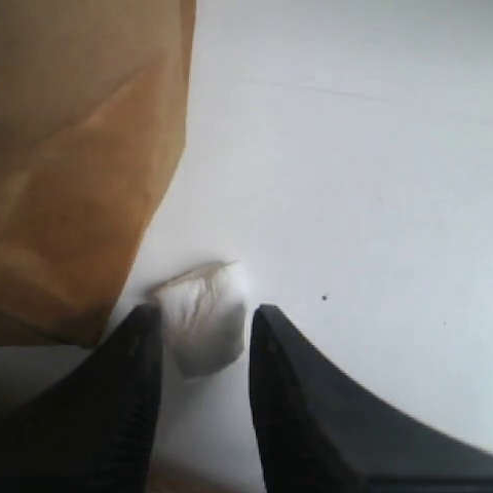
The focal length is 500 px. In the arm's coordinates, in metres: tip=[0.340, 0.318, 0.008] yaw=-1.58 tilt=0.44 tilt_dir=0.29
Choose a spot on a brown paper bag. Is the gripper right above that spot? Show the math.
Brown paper bag: at (15, 155)
Going straight down, the gripper lands at: (212, 354)
Offset right in the image ≈ -0.023 m
Offset up in the image ≈ 0.040 m
Image right, in the arm's axes = (cos(yaw), sin(yaw)) = (cos(-1.58), sin(-1.58)) = (-0.009, -1.000)
Image up, in the arm's axes = (-sin(yaw), cos(yaw)) = (1.000, -0.009)
Move = offset right × image right + offset up × image up = -0.023 × (-0.009, -1.000) + 0.040 × (1.000, -0.009) = (0.040, 0.023) m
Target = tip + move = (0.340, 0.318) + (0.040, 0.023) = (0.380, 0.341) m
Length of the move = √(0.040² + 0.023²) = 0.046 m
Lined up (within 0.02 m)? 0.046 ≥ 0.02, so no
